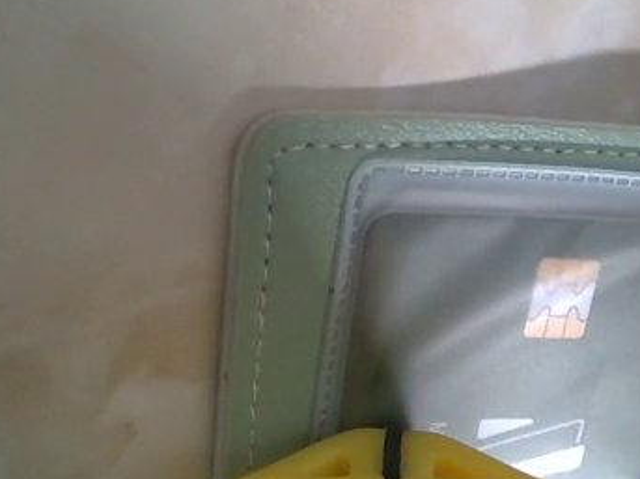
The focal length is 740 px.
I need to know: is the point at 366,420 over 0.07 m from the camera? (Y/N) Y
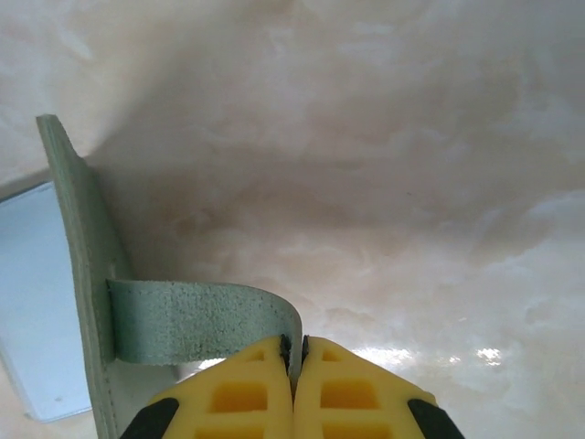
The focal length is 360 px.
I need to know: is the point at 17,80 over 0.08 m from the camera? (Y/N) Y
